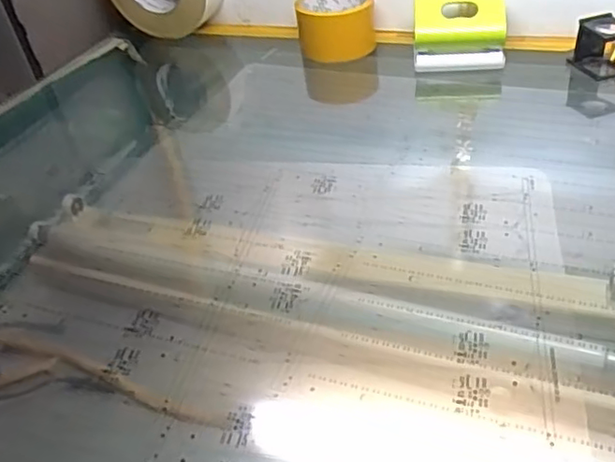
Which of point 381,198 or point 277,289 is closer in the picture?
point 277,289

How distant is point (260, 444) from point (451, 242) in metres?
0.196

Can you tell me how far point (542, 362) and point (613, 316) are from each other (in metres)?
0.063

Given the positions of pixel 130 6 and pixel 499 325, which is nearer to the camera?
pixel 499 325

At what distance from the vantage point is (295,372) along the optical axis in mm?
353

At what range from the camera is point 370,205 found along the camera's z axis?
47.0 cm

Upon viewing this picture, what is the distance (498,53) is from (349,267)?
0.358 meters

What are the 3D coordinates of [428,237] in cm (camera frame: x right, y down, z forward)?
(9.0, 0.5, 43.1)

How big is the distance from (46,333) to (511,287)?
18.18 inches

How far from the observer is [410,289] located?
0.392 m

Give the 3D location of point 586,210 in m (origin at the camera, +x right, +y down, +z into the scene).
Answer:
(0.212, -0.015, 0.430)

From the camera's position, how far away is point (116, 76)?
34.97 inches

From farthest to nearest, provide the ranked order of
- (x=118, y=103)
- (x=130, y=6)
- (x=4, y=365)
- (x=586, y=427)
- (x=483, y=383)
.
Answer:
(x=118, y=103) → (x=130, y=6) → (x=4, y=365) → (x=483, y=383) → (x=586, y=427)

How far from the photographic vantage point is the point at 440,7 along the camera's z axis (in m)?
0.626

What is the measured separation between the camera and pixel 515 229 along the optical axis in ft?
1.385

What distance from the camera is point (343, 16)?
0.685 metres

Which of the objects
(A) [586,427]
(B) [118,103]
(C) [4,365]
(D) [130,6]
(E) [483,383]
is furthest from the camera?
(B) [118,103]

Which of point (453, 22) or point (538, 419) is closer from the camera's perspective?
point (538, 419)

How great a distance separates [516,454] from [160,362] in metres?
0.214

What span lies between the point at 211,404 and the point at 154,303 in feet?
0.337

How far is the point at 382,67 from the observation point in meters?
0.749

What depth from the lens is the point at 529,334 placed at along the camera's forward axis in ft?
1.141

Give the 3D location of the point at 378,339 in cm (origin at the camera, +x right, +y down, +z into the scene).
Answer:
(4.4, 6.7, 36.2)
